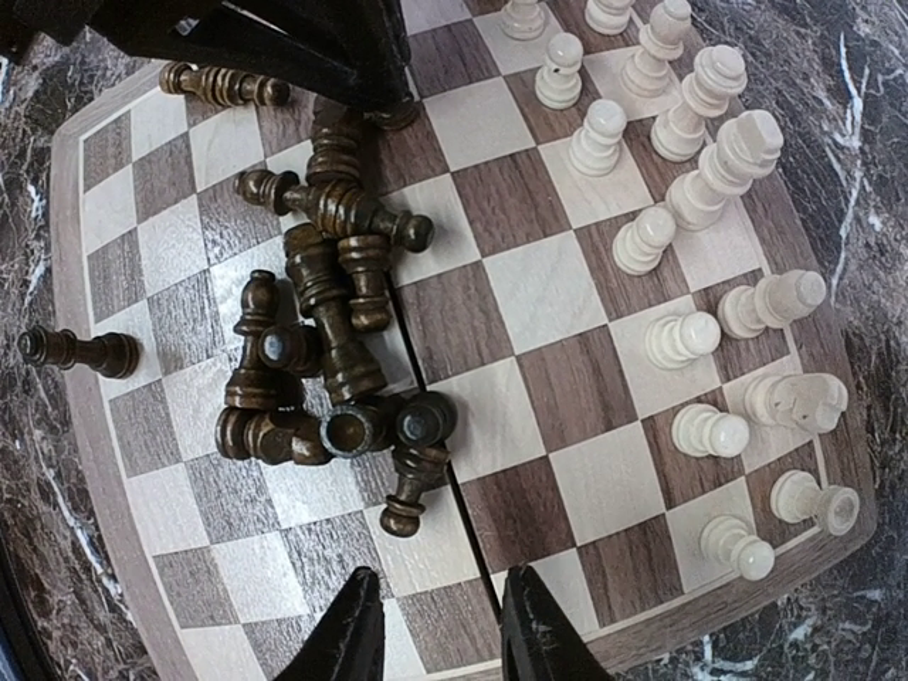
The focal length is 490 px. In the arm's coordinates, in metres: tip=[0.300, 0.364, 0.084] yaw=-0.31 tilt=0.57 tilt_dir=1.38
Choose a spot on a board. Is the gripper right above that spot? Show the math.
Board: pixel (521, 319)
Where the gripper would land: (454, 532)
Offset right in the image: about 0.020 m
Offset up in the image: about 0.063 m
Image right, in the arm's axes = (cos(yaw), sin(yaw)) = (cos(-0.31), sin(-0.31)) = (0.952, -0.305)
Image up, in the arm's axes = (-sin(yaw), cos(yaw)) = (0.305, 0.952)
Move = offset right * image right + offset up * image up = 0.020 * (0.952, -0.305) + 0.063 * (0.305, 0.952) = (0.038, 0.054) m
New position = tip + move = (0.300, 0.364) + (0.038, 0.054) = (0.338, 0.418) m
Distance to move = sqrt(0.038^2 + 0.054^2) = 0.066 m
Lined up (within 0.02 m)? 0.066 >= 0.02, so no
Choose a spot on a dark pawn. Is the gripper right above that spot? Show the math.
Dark pawn: pixel (253, 386)
Where the gripper would land: (454, 532)
Offset right in the image: about -0.057 m
Offset up in the image: about 0.044 m
Image right, in the arm's axes = (cos(yaw), sin(yaw)) = (cos(-0.31), sin(-0.31)) = (0.952, -0.305)
Image up, in the arm's axes = (-sin(yaw), cos(yaw)) = (0.305, 0.952)
Move = offset right * image right + offset up * image up = -0.057 * (0.952, -0.305) + 0.044 * (0.305, 0.952) = (-0.041, 0.059) m
New position = tip + move = (0.300, 0.364) + (-0.041, 0.059) = (0.259, 0.423) m
Distance to move = sqrt((-0.041)^2 + 0.059^2) = 0.072 m
Lined up (within 0.02 m)? 0.072 >= 0.02, so no
